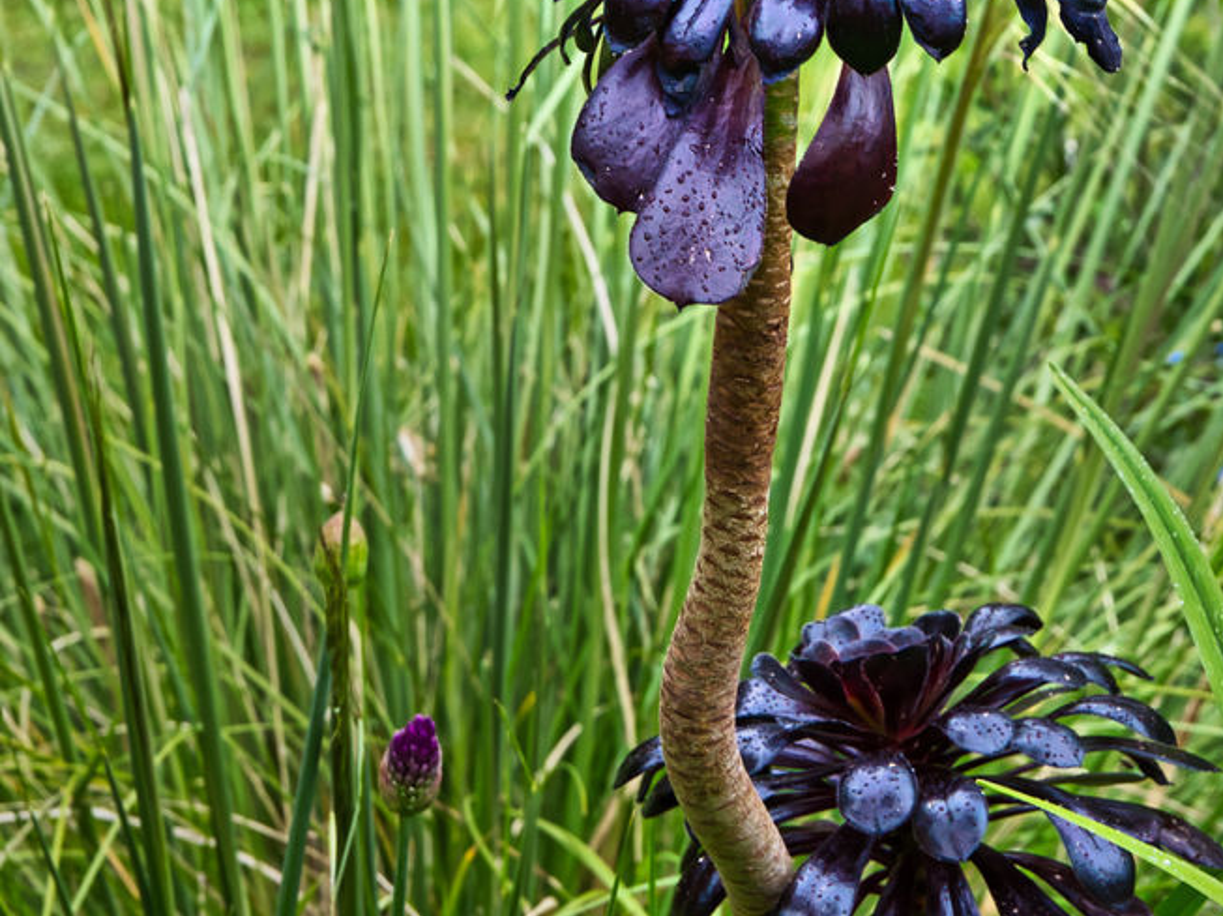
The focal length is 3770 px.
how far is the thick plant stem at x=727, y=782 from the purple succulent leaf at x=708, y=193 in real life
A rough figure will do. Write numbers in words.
eight inches
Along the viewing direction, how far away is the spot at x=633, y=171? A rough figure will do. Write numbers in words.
thirty-seven inches
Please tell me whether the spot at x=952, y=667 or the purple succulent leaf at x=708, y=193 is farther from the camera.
the spot at x=952, y=667
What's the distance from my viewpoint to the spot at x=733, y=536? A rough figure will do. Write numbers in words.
forty inches
